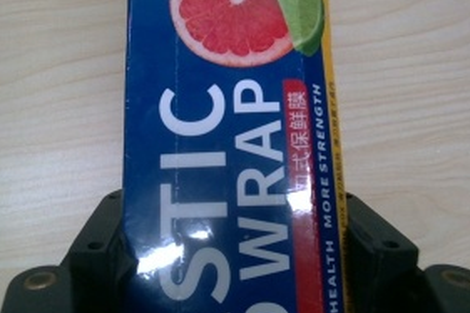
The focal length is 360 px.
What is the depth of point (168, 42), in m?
0.088
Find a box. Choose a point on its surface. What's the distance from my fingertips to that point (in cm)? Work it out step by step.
Where the fingertips would meet: pixel (223, 215), depth ≈ 11.4 cm
Box: pixel (235, 310), depth ≈ 7.5 cm
Ahead = object depth − fingertip depth = 7.5 − 11.4 = -3.9 cm
Right of the fingertips ≈ -0.1 cm
Down from the fingertips ≈ 1.7 cm
Distance = √(ahead² + right² + down²) = √((-3.9)² + (-0.1)² + 1.7²) = 4.3 cm
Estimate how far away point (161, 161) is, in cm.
8.3
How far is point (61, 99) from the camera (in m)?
0.198
